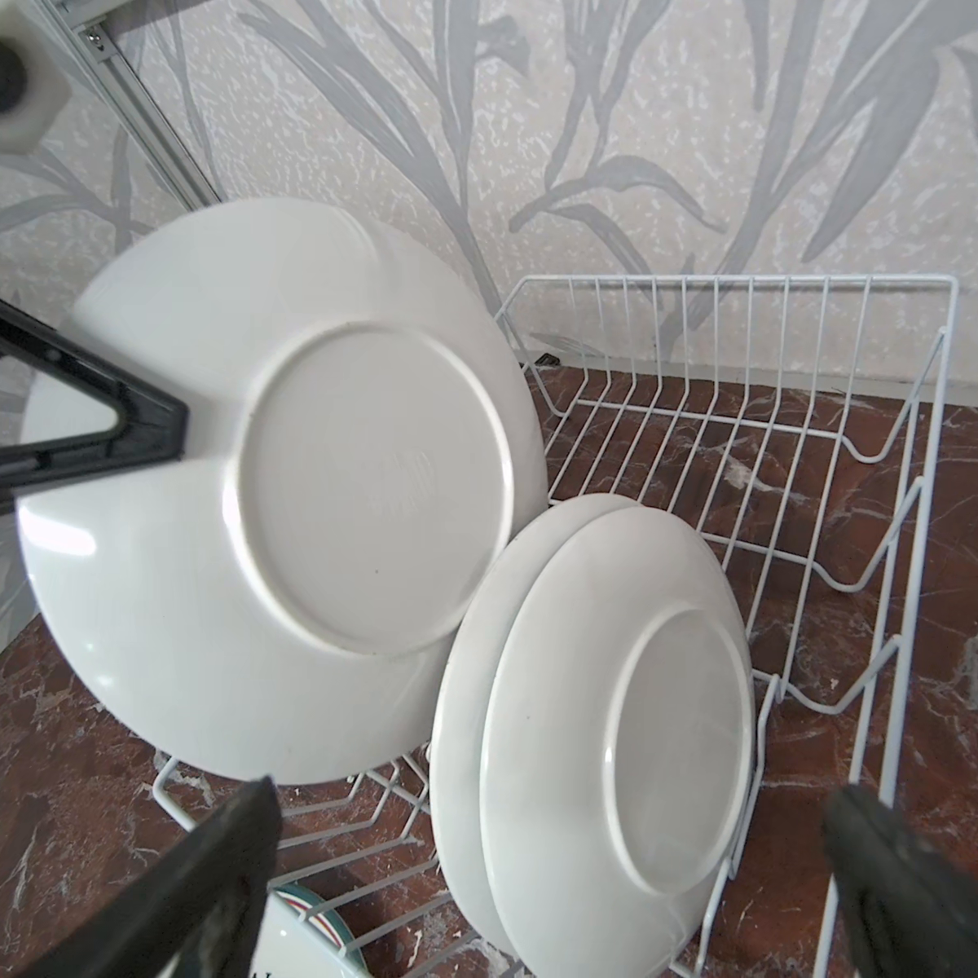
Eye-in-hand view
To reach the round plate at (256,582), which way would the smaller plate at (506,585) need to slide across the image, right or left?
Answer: Left
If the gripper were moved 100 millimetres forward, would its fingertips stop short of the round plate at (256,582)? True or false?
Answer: False
